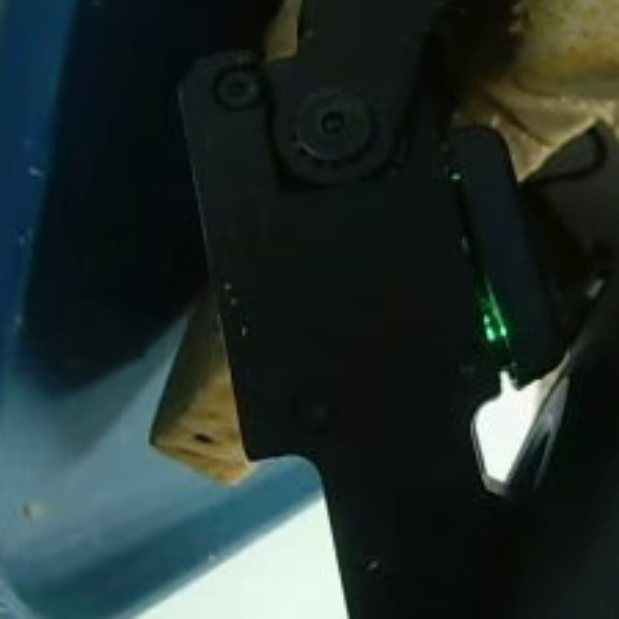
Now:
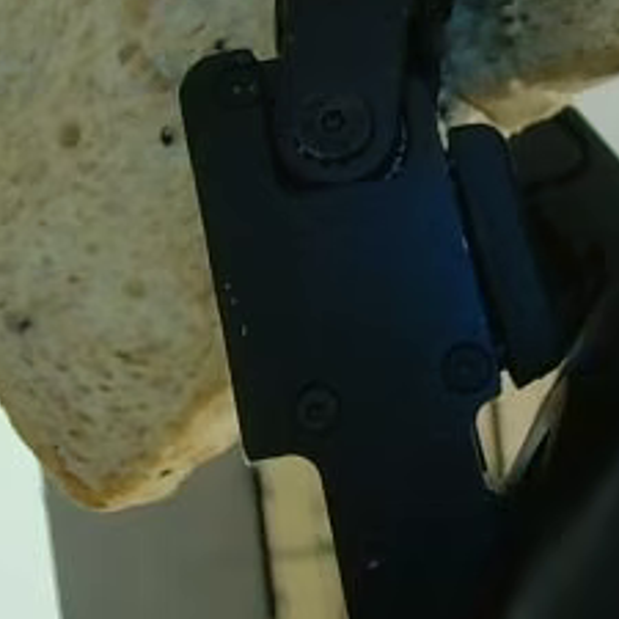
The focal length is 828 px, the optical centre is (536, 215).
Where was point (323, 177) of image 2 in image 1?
moved
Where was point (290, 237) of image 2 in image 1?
moved
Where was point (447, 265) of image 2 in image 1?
moved
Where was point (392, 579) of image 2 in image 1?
on the gripper
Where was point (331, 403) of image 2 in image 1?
on the gripper
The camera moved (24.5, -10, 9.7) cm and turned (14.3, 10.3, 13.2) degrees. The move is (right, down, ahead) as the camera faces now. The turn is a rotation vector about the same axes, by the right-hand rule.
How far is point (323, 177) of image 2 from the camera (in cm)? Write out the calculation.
In image 1: it moved, so can't triangulate
Depth ≈ 7.8 cm
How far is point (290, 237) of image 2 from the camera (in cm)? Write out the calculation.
In image 1: it moved, so can't triangulate
Depth ≈ 7.8 cm
